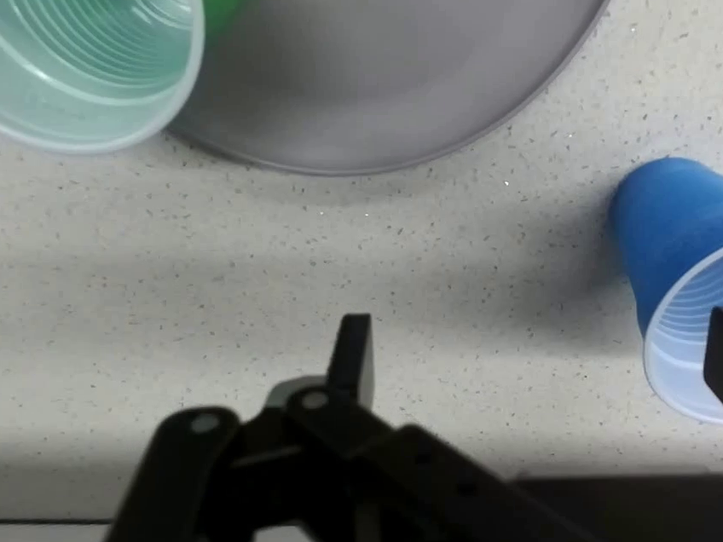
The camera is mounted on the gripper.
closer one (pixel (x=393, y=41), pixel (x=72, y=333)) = pixel (x=393, y=41)
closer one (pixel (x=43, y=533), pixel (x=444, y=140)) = pixel (x=444, y=140)
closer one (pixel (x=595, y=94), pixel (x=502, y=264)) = pixel (x=595, y=94)
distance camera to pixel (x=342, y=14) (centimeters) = 28.6
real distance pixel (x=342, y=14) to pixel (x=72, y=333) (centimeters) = 24.9
